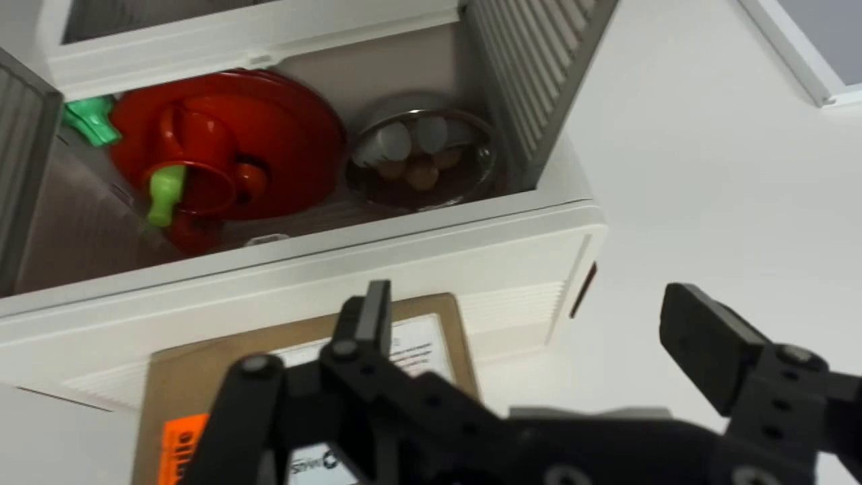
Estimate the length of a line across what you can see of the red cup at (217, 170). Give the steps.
True size ≈ 13.1 cm
Edge pixels: (158, 152), (267, 185)
Size in the image = √((267 − 158)² + (185 − 152)²) = 114 px
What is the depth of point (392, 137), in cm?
52.0
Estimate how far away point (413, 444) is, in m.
0.092
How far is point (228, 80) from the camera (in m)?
0.479
